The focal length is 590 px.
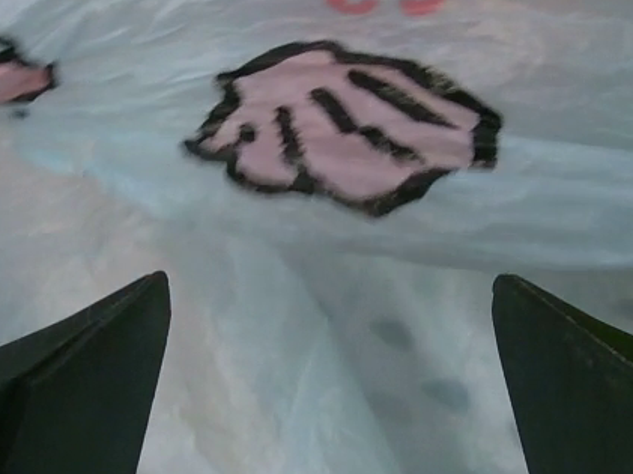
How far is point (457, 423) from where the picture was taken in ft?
0.741

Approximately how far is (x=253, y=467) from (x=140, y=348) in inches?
6.79

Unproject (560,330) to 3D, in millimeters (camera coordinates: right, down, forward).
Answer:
(44, 17, 105)

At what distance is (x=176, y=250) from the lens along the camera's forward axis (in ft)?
0.982

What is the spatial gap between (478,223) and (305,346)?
3.75 inches

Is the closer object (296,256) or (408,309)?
(408,309)

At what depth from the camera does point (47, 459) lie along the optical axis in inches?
3.49

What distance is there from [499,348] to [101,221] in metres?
0.250

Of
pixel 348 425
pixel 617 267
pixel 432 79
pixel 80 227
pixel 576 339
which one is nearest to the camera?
pixel 576 339

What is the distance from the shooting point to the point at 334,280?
0.251 m

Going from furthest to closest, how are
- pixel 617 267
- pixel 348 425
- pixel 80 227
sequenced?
pixel 80 227 → pixel 348 425 → pixel 617 267

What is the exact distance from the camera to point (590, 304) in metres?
0.198

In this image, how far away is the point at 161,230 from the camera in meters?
0.305

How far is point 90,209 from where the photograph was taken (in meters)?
0.334

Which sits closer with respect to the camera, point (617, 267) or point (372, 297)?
point (617, 267)

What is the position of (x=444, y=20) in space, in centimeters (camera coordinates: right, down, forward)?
(4.9, -8.3, 22.3)

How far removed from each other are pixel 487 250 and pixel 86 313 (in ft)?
0.479

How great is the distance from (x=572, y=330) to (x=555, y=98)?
0.126 meters

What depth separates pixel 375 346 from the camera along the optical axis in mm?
243

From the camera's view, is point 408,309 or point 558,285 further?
point 408,309

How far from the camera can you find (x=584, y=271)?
19.9 cm

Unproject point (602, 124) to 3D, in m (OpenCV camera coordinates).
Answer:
(0.099, -0.039, 0.199)

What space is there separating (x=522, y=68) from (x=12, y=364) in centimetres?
18.5
